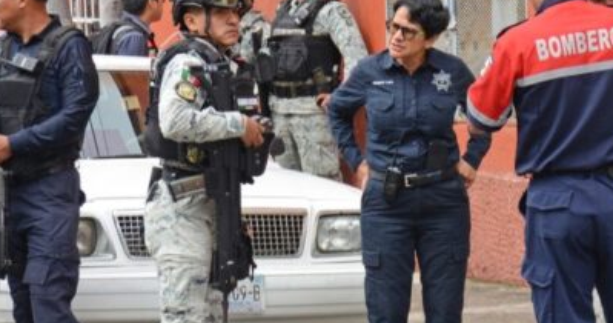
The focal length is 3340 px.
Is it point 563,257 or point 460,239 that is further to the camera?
point 460,239

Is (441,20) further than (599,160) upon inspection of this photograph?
Yes

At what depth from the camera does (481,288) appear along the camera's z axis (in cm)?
2042

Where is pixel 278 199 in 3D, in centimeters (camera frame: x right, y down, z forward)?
(-13, 17, 1533)

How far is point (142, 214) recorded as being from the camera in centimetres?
1484

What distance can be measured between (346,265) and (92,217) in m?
1.25

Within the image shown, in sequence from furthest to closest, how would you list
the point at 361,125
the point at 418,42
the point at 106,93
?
the point at 361,125 > the point at 106,93 > the point at 418,42

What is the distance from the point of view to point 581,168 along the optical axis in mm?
11676

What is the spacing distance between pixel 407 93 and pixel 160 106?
149cm

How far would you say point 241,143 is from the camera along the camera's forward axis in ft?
43.9

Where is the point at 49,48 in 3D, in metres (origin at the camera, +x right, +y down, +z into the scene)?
(-1.10, -0.49, 14.36)

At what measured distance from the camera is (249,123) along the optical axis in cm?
1321

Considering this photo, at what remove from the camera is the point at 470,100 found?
39.0ft

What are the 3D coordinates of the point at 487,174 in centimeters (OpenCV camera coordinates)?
(114, 8, 2092)

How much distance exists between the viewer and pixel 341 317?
49.9ft

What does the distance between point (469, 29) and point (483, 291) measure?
196 centimetres

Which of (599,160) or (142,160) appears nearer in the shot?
(599,160)

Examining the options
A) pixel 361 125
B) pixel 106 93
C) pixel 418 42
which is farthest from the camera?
pixel 361 125

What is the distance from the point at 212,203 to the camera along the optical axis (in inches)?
524

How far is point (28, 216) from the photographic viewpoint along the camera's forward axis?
14269 millimetres

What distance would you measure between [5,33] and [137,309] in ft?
4.40

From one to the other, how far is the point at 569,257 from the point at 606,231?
162 mm

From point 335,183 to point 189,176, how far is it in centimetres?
320
